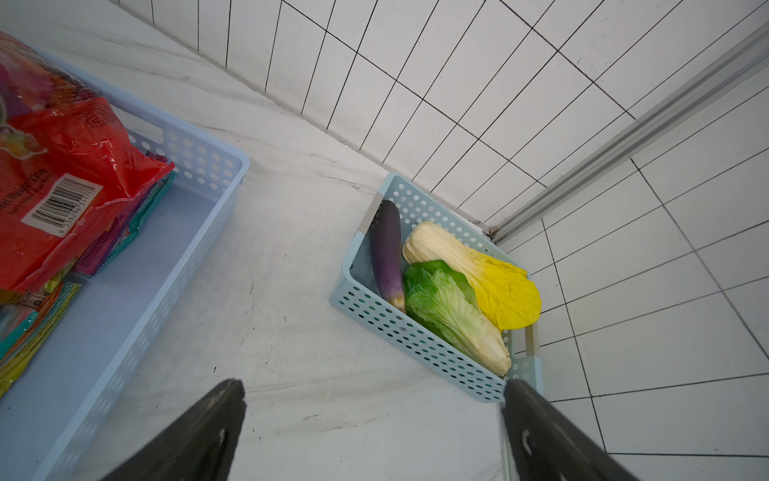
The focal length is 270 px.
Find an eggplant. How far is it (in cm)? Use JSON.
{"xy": [385, 224], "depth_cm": 40.4}
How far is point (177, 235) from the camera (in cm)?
30.6
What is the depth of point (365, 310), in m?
0.327
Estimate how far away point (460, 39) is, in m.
0.413
